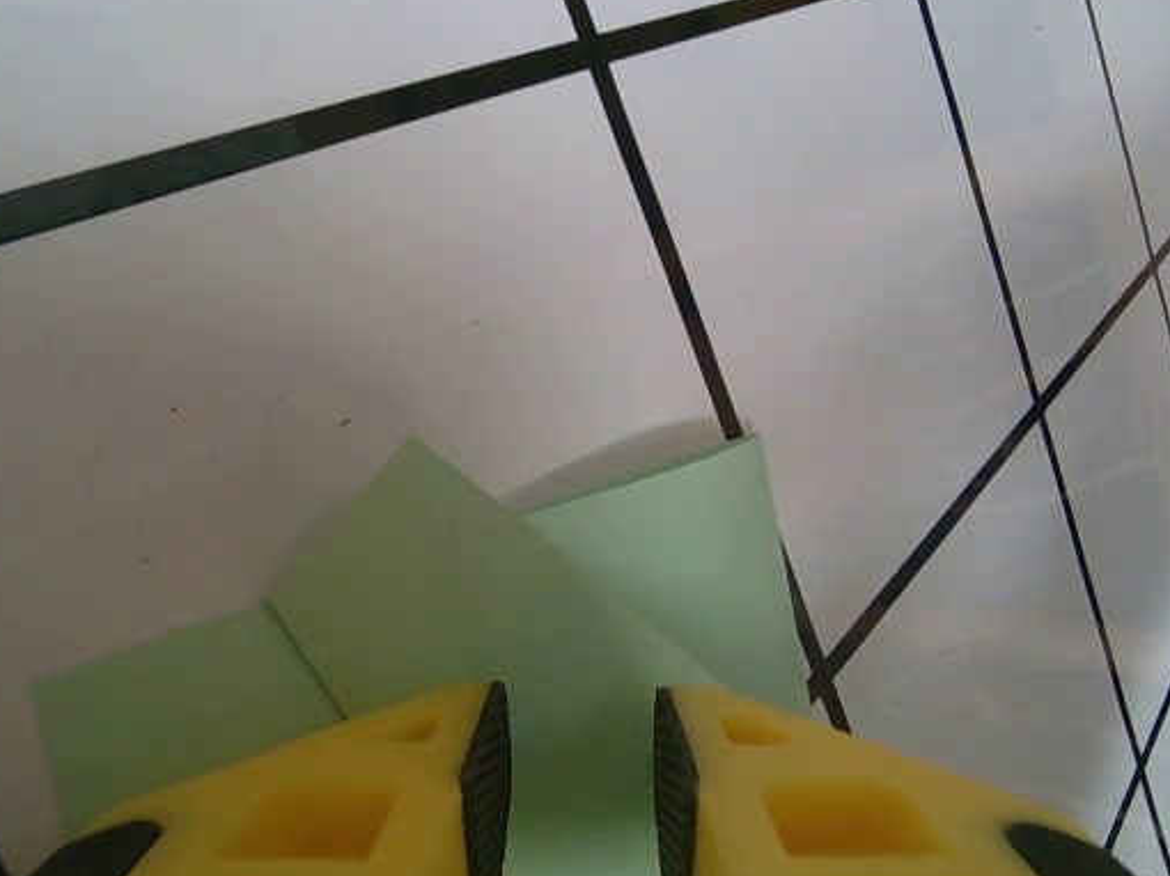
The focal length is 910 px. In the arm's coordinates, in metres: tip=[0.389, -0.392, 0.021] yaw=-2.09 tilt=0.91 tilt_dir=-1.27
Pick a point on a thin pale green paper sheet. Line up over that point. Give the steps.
Thin pale green paper sheet: at (430, 585)
Going straight down, the gripper lands at: (528, 713)
Gap right in the picture: about -0.013 m
Gap up in the picture: about 0.015 m
Picture right, in the arm's axes = (cos(yaw), sin(yaw)) = (cos(-2.09), sin(-2.09)) = (-0.496, -0.868)
Picture up, in the arm's axes = (-sin(yaw), cos(yaw)) = (0.868, -0.496)
Move = gap right * picture right + gap up * picture up = -0.013 * (-0.496, -0.868) + 0.015 * (0.868, -0.496) = (0.019, 0.004) m
Goal = tip + move = (0.389, -0.392) + (0.019, 0.004) = (0.408, -0.388) m
Length of the move = sqrt(0.019^2 + 0.004^2) = 0.019 m
Lined up before moving (within 0.02 m)? 0.019 < 0.02, so yes
